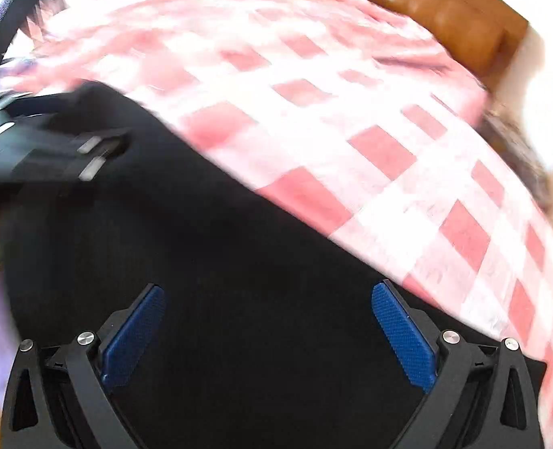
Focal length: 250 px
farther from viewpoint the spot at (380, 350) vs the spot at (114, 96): spot at (114, 96)
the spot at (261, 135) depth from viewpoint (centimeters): 20
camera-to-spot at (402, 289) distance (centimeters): 15
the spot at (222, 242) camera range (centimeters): 15
